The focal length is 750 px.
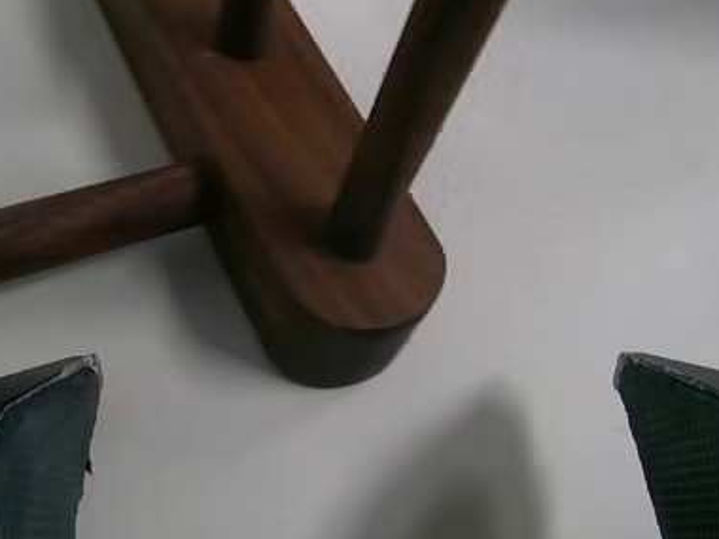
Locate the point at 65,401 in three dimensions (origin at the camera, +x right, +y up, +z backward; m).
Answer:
(-0.034, -0.015, -0.084)

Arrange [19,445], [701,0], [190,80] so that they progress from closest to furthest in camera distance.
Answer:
[19,445] < [190,80] < [701,0]

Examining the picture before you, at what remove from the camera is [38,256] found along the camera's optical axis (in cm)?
10.2

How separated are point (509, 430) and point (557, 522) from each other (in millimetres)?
15

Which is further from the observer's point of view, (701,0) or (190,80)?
(701,0)

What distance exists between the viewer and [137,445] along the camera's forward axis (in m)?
0.099

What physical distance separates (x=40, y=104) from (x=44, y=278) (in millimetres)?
36

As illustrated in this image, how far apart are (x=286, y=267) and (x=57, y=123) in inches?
2.09

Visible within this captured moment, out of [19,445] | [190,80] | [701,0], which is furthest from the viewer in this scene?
[701,0]

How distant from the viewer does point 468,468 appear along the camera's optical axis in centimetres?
11.0

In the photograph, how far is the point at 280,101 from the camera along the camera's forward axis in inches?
4.67

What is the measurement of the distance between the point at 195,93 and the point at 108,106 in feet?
0.080

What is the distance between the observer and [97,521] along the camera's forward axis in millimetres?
92

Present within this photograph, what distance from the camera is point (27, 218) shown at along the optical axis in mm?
101

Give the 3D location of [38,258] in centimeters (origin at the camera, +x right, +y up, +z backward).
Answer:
(-4.5, 0.2, -10.3)

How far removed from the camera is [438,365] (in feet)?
0.388

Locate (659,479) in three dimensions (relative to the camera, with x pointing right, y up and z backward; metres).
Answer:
(0.036, -0.025, -0.092)

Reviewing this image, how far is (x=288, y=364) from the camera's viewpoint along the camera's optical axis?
0.356 ft

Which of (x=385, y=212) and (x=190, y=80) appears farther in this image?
(x=190, y=80)

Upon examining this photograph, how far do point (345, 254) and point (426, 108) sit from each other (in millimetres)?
28

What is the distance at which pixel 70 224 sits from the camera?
0.340 ft

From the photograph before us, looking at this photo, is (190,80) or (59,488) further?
(190,80)

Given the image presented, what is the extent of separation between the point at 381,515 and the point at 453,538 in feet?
0.035
